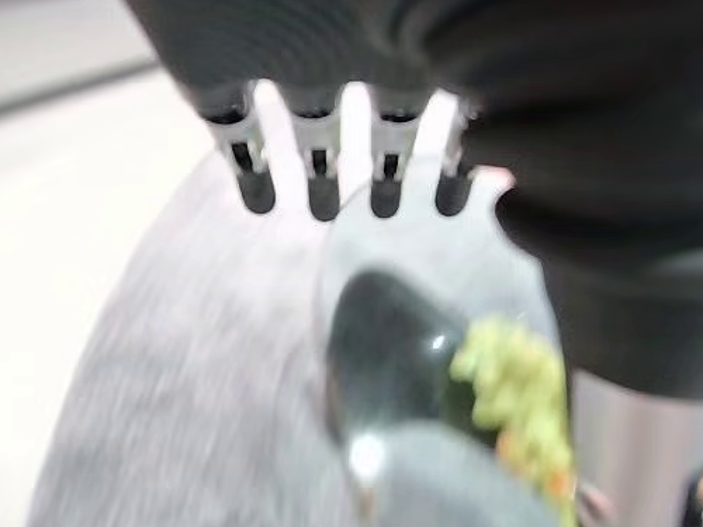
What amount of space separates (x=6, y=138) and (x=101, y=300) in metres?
0.49

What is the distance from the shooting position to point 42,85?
1.03 meters

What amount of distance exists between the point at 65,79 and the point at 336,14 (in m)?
1.26

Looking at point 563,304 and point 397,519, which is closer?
point 563,304

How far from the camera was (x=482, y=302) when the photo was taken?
1.354ft

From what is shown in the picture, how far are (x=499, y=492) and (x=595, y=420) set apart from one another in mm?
216

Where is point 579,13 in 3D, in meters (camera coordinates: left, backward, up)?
(-0.023, -0.047, 0.025)

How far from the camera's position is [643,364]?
8.3 centimetres

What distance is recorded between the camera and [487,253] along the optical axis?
453 millimetres

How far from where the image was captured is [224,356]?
72.7 centimetres

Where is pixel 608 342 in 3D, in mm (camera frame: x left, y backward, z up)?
(-49, -82, -15)

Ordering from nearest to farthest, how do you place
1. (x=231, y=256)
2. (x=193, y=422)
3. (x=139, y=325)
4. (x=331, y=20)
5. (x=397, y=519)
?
(x=331, y=20) → (x=397, y=519) → (x=193, y=422) → (x=139, y=325) → (x=231, y=256)

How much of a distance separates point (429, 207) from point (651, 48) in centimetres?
43.6

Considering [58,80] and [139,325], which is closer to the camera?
[139,325]

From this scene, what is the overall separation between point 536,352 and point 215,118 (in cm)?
30.3

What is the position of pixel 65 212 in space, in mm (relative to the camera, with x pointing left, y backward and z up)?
(552, -864, 95)

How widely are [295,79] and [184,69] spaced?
0.062 ft

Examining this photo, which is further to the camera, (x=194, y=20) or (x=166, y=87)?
(x=166, y=87)

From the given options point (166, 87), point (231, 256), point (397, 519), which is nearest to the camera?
point (397, 519)

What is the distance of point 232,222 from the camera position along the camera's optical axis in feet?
3.04

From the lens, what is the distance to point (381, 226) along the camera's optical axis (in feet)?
1.48

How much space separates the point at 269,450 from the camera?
639mm

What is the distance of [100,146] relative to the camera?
1002 millimetres
